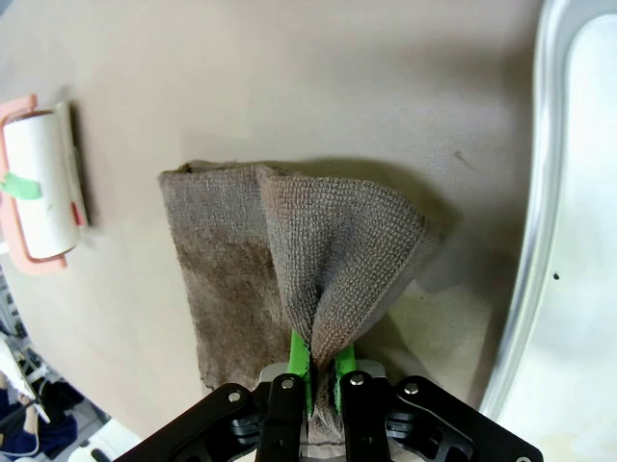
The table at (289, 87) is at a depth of 5.7 inches.
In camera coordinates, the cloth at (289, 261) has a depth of 4.9 inches.
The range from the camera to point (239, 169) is 6.0 inches.
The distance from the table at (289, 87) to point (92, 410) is 118.2 inches.
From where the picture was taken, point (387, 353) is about 6.6 inches away.
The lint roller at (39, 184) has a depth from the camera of 7.6 inches.
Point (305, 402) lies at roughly 3.6 inches from the camera.
